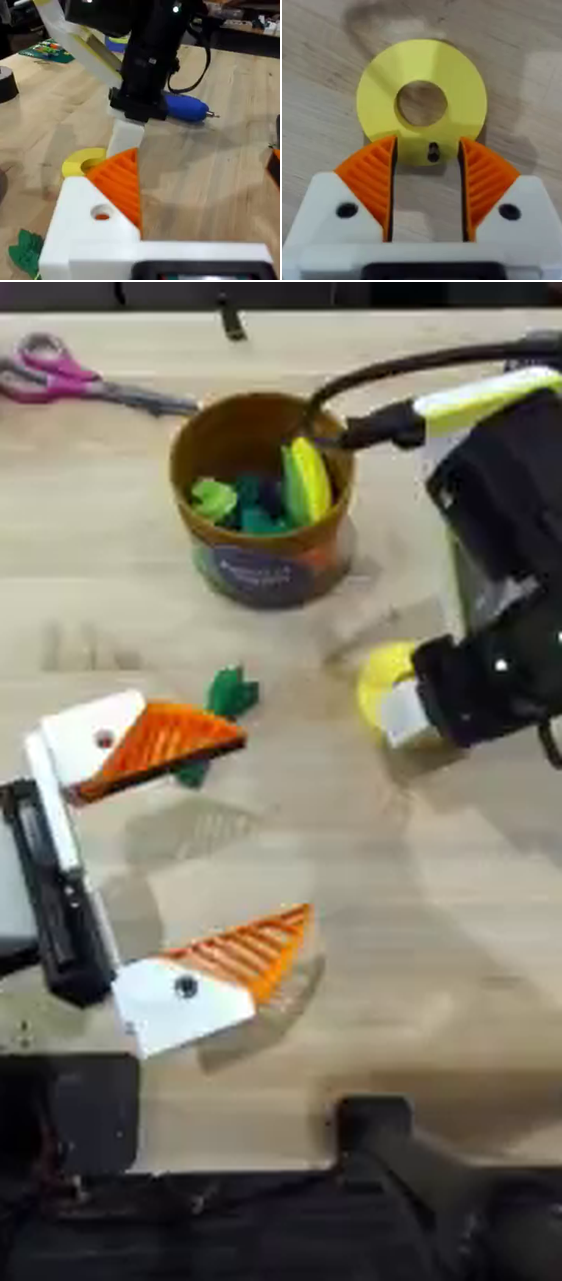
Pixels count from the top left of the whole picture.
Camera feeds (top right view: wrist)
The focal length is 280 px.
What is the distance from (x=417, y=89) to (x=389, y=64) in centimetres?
2.8

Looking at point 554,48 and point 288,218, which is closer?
point 554,48

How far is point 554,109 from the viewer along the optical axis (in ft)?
0.69

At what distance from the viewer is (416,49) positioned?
7.28 inches

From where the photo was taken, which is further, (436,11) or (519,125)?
(519,125)

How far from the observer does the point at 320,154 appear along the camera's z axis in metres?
0.23

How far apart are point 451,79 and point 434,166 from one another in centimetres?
7.5

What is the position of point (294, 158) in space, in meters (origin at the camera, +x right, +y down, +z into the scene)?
(-0.104, 0.015, 0.233)

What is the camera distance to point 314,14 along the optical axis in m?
0.20

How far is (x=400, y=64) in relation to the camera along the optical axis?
0.19 m

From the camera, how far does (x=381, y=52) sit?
0.614 ft

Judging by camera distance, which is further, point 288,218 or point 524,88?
point 288,218

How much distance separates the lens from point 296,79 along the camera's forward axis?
0.21 meters

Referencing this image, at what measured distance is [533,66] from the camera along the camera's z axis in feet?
0.66

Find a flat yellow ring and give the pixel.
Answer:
[422,101]

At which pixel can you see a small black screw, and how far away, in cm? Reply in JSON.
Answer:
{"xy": [433, 152], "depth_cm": 20.6}

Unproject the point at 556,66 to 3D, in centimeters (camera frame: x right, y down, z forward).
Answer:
(9.5, -5.2, 20.0)

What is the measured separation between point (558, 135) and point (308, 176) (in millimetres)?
203

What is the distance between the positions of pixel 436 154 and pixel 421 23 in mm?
92
